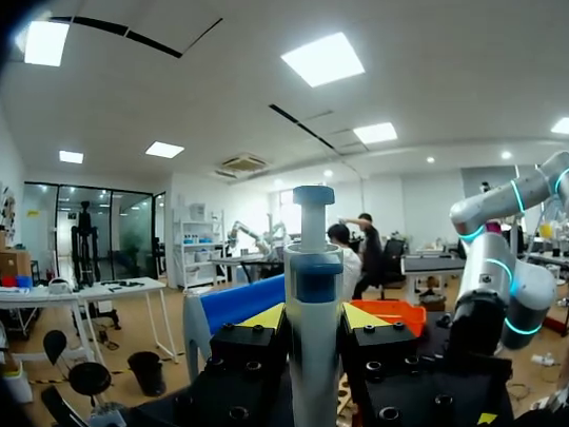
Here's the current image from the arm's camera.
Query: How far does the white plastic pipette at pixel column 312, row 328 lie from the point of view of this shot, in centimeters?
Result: 7.5
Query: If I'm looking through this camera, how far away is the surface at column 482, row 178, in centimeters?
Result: 380.3
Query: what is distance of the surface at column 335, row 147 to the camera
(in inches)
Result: 150.8
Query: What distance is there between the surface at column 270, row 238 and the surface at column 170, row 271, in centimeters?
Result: 270.9
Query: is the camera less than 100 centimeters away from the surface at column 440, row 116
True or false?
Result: False.
